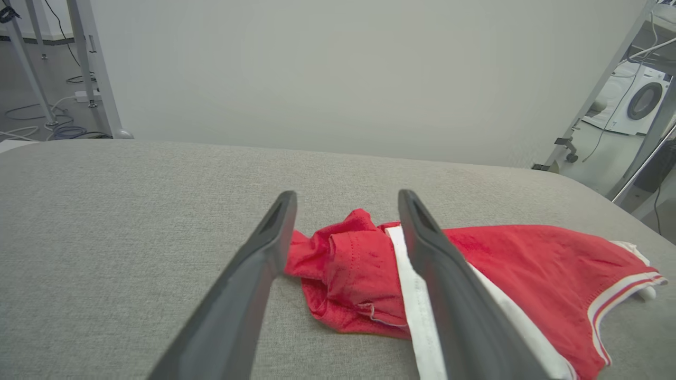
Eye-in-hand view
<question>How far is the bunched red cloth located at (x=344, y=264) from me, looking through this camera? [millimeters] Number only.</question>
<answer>178</answer>
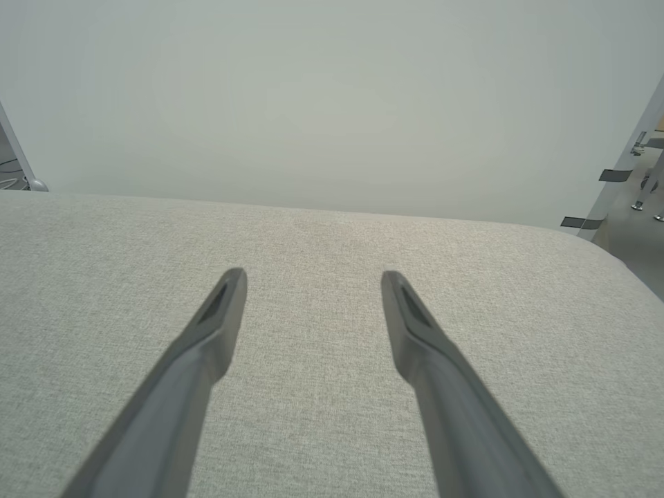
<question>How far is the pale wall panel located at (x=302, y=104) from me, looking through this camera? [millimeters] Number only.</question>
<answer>573</answer>
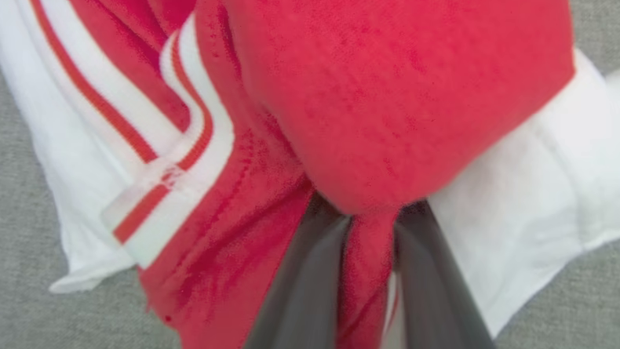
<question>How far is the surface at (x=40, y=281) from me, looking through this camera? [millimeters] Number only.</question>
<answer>132</answer>
